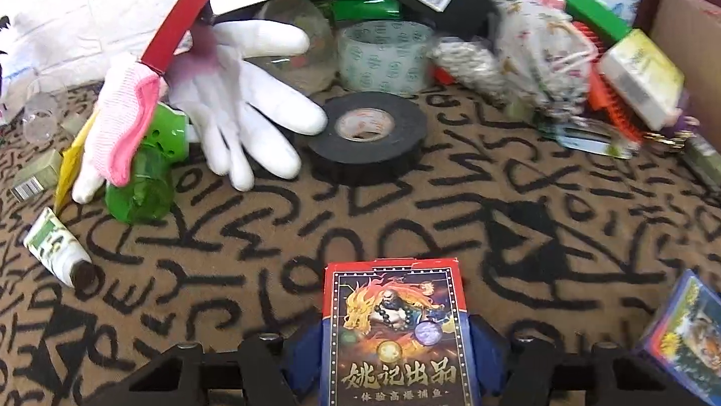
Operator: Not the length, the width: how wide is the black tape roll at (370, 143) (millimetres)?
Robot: 67 millimetres or so.
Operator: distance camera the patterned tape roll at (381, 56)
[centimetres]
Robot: Roughly 25.5 centimetres.
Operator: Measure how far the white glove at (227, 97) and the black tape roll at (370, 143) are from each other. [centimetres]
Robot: approx 10.5 centimetres
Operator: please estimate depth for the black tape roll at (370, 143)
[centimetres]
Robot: 21.1 centimetres from the camera.
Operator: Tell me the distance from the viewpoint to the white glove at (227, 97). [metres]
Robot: Roughly 0.219 metres.
